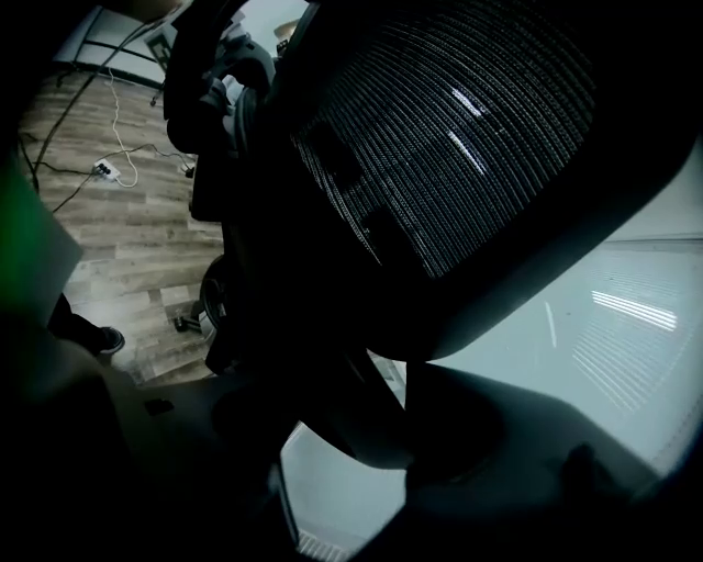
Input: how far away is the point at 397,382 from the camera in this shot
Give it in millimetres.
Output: It's 672 millimetres away.
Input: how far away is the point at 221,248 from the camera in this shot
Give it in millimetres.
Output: It's 992 millimetres away.
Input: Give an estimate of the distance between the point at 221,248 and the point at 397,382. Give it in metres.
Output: I get 1.372 metres.
